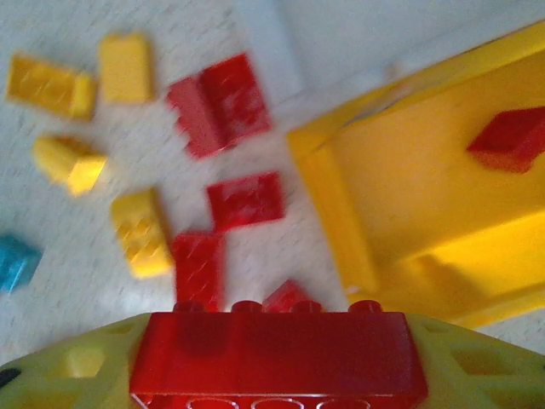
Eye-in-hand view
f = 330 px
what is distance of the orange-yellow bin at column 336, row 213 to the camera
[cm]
19.0 cm.
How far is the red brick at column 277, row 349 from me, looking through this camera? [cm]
6.9 cm.
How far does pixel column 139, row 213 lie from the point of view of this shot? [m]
0.227 m.
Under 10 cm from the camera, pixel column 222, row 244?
No.
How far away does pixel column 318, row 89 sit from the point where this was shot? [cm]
21.6 cm.
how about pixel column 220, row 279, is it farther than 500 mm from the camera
No.
